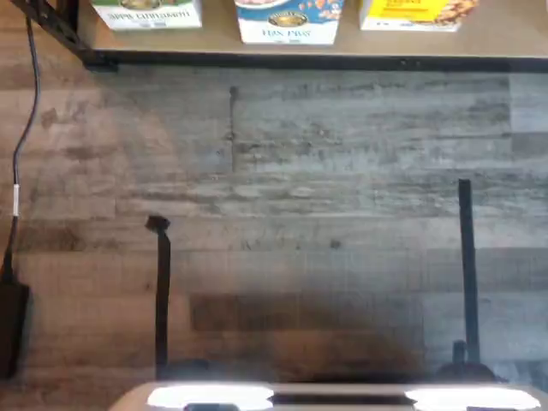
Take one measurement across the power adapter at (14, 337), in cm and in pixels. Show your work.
True size: about 13.9 cm
Edge pixels: (14, 282), (14, 374)
Size in the image = 374 - 282 = 92 px
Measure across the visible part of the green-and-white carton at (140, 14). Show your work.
True size: about 12.6 cm
Edge pixels: (99, 14), (200, 14)
Size in the image = 200 - 99 = 101 px
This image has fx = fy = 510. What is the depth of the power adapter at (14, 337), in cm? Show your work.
Depth = focal length * true size / size in the image = 510 * 13.9 / 92 = 77.1 cm
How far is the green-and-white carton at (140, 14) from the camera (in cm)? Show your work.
Depth = focal length * true size / size in the image = 510 * 12.6 / 101 = 63.6 cm
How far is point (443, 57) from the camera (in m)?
0.719
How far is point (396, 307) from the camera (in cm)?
77.8
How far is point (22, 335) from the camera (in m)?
0.787
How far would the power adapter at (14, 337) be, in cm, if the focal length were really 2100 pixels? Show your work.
Depth = focal length * true size / size in the image = 2100 * 13.9 / 92 = 317.3 cm
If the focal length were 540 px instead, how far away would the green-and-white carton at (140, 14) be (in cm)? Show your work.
Depth = focal length * true size / size in the image = 540 * 12.6 / 101 = 67.4 cm
